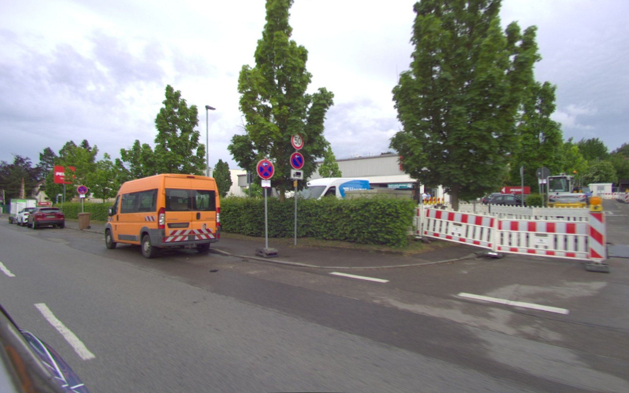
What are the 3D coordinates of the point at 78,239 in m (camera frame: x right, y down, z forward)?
(-12.43, 2.31, 17.61)

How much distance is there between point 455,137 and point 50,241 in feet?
62.2

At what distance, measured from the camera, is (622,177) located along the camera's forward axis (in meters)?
64.3

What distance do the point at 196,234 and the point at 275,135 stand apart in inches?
173

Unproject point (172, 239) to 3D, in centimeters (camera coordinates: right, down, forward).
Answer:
(-403, 126, 957)

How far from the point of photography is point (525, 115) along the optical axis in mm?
9737

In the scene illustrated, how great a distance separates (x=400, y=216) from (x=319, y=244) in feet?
10.2

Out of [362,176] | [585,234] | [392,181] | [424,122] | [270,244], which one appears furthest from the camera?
[362,176]

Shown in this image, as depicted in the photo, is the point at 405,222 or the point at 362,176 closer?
the point at 405,222

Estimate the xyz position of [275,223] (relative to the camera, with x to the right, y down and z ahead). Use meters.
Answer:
(-1.38, 1.09, 13.19)

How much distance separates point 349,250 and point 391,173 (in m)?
39.8

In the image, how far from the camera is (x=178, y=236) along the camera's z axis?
9.74 meters

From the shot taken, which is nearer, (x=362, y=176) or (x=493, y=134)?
(x=493, y=134)

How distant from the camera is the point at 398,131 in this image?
12.1 m

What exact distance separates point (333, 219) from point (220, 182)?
6167cm

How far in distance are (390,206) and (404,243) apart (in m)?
1.14

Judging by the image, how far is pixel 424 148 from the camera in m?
10.8

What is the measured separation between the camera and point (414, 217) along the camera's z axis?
10.2 m

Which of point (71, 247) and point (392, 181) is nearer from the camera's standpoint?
point (71, 247)

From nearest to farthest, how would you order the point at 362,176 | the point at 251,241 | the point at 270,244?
1. the point at 270,244
2. the point at 251,241
3. the point at 362,176

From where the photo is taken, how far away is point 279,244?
1248 cm

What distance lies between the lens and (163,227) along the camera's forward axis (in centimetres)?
947

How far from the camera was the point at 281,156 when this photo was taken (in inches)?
528
